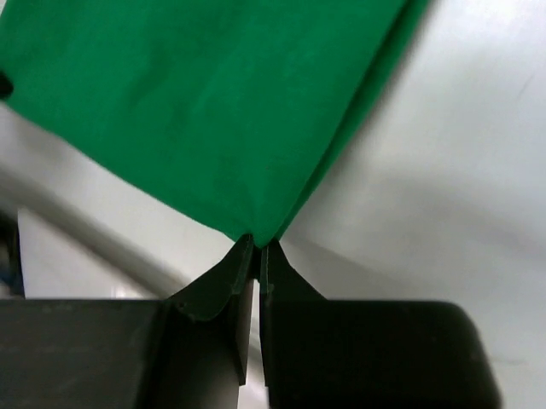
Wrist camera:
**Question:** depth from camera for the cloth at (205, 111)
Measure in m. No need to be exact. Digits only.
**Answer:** 0.17

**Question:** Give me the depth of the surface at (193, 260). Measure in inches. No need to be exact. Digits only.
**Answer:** 9

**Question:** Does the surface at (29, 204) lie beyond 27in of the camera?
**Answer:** No

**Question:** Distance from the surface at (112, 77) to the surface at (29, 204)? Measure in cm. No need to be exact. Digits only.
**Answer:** 19

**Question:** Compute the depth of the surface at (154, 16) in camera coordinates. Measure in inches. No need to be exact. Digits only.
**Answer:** 7

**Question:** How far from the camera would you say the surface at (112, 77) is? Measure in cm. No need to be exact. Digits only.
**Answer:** 20

